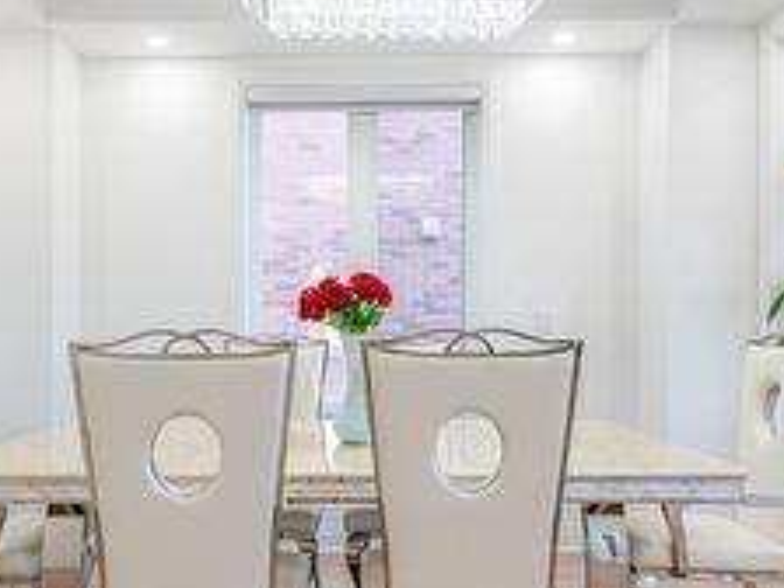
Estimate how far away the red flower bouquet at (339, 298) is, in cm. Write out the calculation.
Endpoints: (295, 302), (393, 302)
Actual size ~ 26.5 cm
Size in pixels = 393 - 295 = 98 px
Focal length ~ 970 px
Depth = focal length * actual size / size in pixels = 970 * 26.5 / 98 = 262.3 cm
